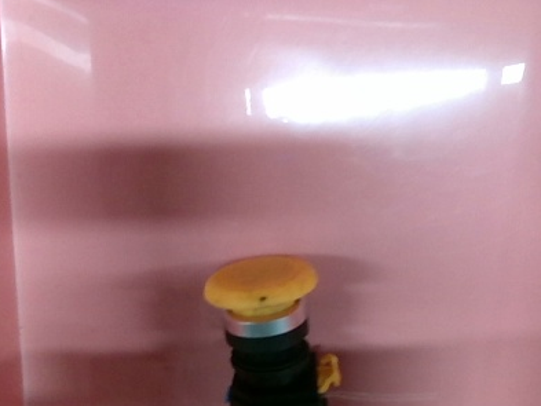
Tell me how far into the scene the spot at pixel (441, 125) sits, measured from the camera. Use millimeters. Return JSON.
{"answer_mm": 194}
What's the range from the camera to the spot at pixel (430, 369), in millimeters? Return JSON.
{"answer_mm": 208}
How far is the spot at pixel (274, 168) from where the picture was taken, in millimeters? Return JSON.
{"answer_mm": 199}
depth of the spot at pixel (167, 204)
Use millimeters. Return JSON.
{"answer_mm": 203}
